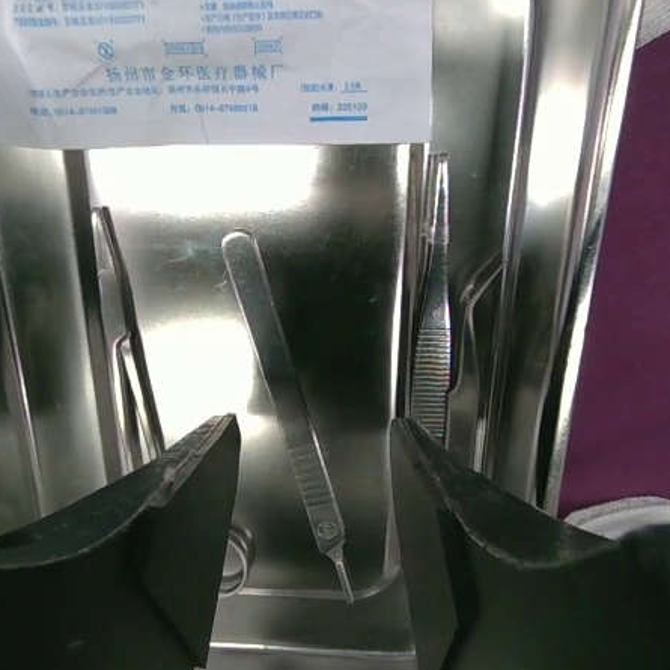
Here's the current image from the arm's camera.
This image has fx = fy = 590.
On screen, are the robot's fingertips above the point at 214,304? no
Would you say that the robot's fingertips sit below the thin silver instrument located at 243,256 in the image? yes
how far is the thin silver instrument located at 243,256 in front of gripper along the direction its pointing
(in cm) roughly 4.5 cm
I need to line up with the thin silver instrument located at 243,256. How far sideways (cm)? 2.0 cm to the left
